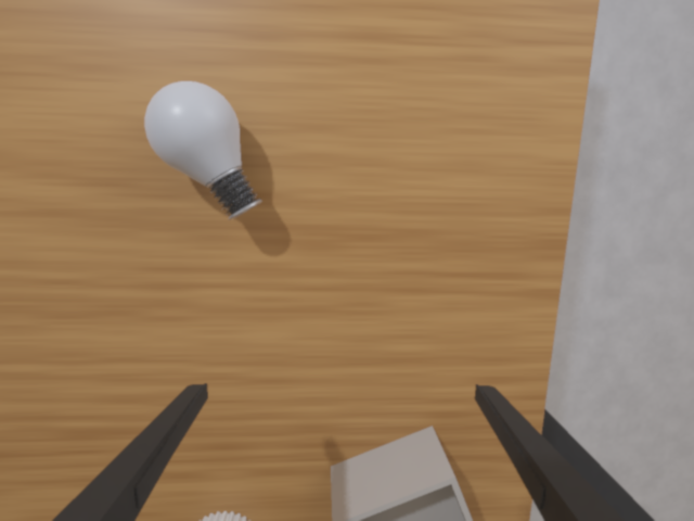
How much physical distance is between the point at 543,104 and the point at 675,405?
4.382 feet

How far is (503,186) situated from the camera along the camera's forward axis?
18.8 cm

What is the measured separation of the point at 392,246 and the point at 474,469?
0.450 ft

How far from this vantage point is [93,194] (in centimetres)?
17.7

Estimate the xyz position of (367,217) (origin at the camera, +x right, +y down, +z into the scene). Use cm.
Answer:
(1.0, -2.1, 18.7)

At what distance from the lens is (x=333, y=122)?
6.98 inches

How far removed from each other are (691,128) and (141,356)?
4.137ft

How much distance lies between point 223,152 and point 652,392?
1.365 meters

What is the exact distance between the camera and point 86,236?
0.592 ft

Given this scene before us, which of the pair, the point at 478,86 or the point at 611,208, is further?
the point at 611,208

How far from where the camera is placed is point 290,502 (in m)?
0.216

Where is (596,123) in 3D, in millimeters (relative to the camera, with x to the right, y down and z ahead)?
(598, -328, 929)

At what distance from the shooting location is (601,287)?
1015 millimetres

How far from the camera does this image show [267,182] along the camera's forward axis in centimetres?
18.1

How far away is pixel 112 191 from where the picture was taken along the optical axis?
17.7 cm

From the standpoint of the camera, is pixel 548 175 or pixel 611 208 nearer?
pixel 548 175
